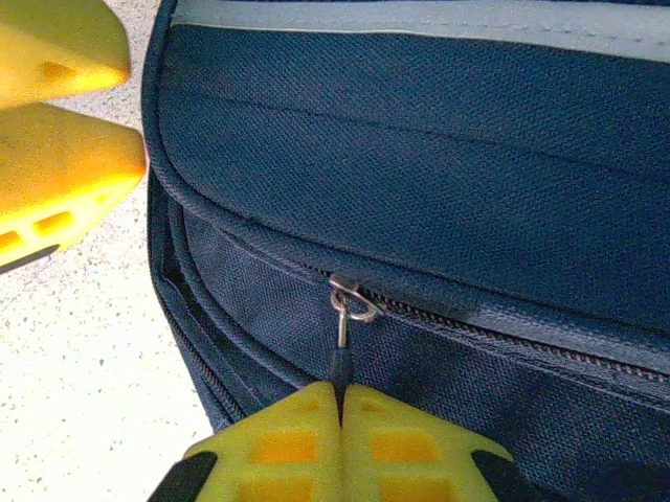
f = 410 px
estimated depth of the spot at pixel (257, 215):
9 cm
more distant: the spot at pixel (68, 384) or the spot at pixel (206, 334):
The spot at pixel (68, 384)
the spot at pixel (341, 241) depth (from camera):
9 cm
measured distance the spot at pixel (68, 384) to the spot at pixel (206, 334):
17 cm
